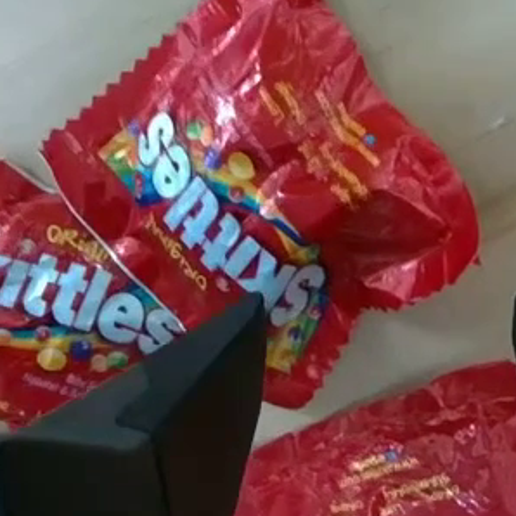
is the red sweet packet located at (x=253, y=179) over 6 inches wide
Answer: no
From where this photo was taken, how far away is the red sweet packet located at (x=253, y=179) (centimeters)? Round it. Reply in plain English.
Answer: Seen from the camera, the red sweet packet located at (x=253, y=179) lies at a depth of 11 centimeters.
